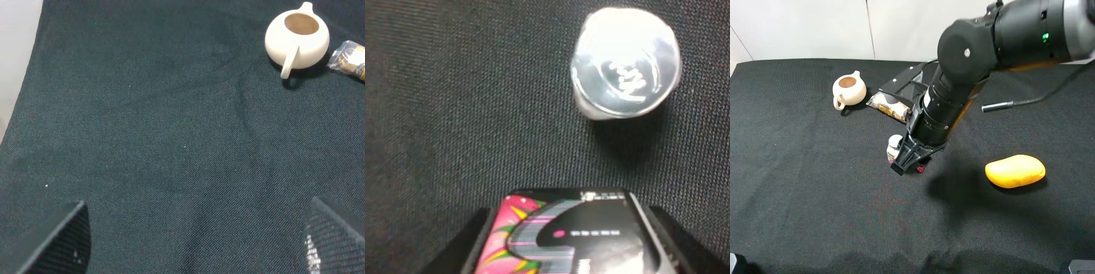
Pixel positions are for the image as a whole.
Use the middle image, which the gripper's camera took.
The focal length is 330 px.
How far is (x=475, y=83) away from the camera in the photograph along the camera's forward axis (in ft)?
0.658

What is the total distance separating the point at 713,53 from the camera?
180 millimetres

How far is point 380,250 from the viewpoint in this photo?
0.225 metres

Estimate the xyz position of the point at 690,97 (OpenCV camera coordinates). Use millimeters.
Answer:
(80, -22, 184)

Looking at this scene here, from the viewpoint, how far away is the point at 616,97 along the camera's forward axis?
0.371 feet

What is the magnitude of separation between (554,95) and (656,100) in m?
0.090

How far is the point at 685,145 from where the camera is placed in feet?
0.622

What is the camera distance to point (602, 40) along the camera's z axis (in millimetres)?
112

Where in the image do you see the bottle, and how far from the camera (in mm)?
[626,64], 112 mm

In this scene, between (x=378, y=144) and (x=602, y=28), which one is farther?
(x=378, y=144)

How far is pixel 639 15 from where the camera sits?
111 mm

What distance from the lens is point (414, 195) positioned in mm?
216

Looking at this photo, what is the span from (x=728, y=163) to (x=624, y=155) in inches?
2.24

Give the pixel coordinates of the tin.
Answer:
(570, 242)

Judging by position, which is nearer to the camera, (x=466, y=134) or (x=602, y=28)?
(x=602, y=28)

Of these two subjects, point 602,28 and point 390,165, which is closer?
point 602,28

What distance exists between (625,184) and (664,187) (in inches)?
0.86

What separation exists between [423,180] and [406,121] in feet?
0.127

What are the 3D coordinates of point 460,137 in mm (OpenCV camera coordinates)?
(-54, 0, 207)
